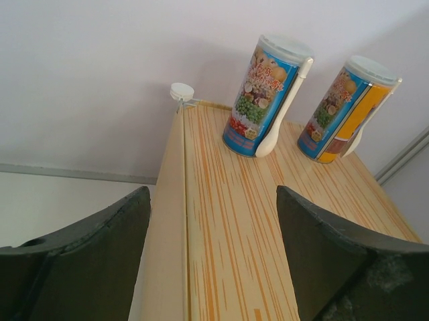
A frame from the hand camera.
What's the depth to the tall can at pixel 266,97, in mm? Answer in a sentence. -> From the viewpoint of this photo, the tall can at pixel 266,97 is 294 millimeters away.
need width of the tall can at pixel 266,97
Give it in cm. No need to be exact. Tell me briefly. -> The tall can at pixel 266,97 measures 6 centimeters across.
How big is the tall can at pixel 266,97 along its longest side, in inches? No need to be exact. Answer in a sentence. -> In real life, the tall can at pixel 266,97 is about 6 inches long.
